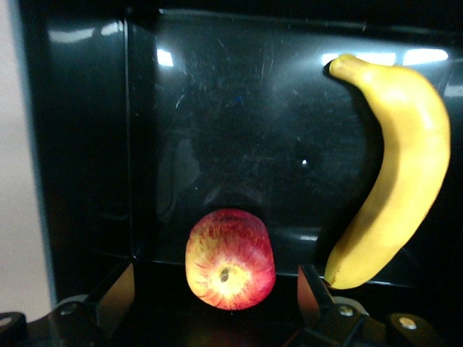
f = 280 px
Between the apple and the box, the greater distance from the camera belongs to the box.
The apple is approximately 6.4 centimeters in width.
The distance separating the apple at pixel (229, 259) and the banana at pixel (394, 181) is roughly 13.2 centimeters.
